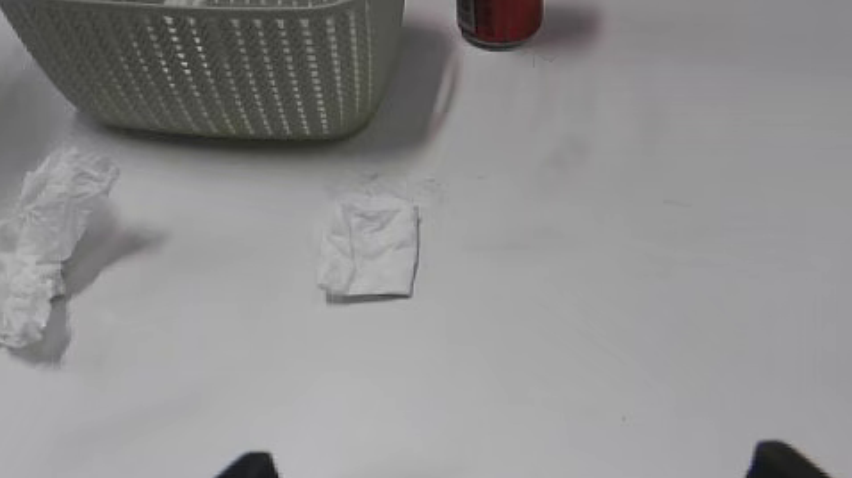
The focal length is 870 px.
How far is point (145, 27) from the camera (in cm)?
43.1
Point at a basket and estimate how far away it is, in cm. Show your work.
Location: (202, 66)
Opposite edges: (22, 41), (396, 41)
Span in pixels = 396 − 22 = 374 px
Actual span ≈ 19.2 cm
Distance from the camera = focal length × actual span / span in pixels = 870 × 19.2 / 374 = 44.7 cm
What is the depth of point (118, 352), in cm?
40.4
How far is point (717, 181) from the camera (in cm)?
47.9
